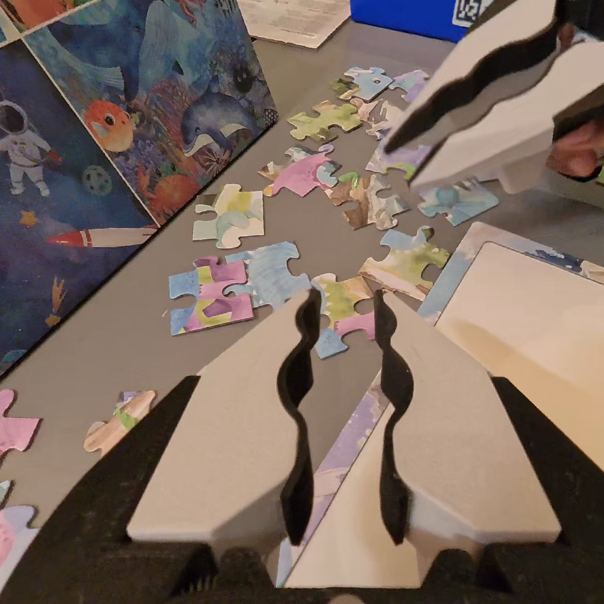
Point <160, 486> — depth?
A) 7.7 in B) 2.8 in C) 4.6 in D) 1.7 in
B)
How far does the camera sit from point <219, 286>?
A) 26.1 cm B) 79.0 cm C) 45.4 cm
A)
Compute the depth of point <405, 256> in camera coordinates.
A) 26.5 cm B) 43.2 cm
A)
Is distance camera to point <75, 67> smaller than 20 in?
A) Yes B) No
A)
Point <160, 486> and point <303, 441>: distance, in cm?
2.5 cm
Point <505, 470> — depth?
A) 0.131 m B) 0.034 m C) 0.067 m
C)
